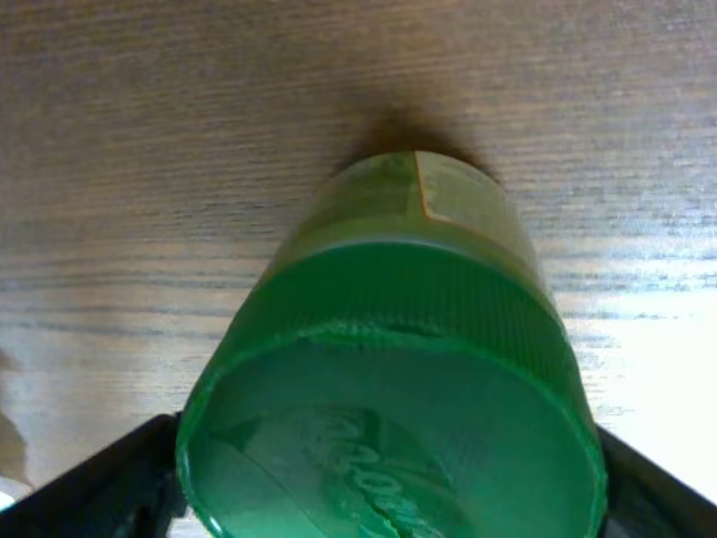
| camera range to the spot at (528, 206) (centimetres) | 13 |
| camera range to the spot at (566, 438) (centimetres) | 7 |
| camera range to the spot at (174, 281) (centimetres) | 16 |
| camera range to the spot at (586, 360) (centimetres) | 16 |
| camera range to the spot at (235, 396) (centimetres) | 7 |
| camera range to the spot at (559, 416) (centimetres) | 6 |
